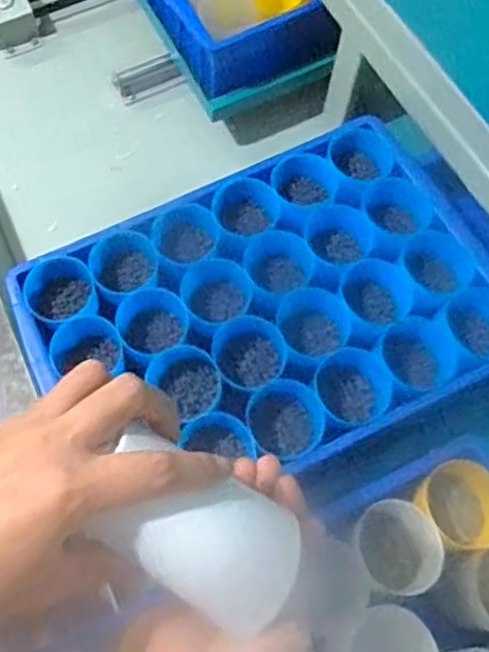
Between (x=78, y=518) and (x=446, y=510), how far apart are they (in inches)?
14.53

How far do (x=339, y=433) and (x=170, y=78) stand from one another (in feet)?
1.635

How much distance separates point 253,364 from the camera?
650 millimetres

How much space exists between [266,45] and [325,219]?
0.761 feet

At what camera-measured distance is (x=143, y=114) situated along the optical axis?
0.883 m

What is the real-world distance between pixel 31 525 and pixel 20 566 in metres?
0.018

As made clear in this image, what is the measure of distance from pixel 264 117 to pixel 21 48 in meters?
0.340

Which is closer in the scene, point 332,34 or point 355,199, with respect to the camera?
point 355,199

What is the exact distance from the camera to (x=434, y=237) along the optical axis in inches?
25.71

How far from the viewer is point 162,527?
1.083ft

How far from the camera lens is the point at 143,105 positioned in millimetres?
877

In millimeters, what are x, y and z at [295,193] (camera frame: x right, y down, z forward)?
(50, -133, 700)

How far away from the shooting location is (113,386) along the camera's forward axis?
32.2cm

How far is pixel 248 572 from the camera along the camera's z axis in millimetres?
359

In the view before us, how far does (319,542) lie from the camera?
1.837 ft

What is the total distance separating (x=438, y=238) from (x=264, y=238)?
15.4cm

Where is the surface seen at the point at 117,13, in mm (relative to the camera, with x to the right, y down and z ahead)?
(-170, -425, 907)

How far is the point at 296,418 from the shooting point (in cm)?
63.3

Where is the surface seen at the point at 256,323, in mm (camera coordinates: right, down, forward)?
(10, -5, 631)
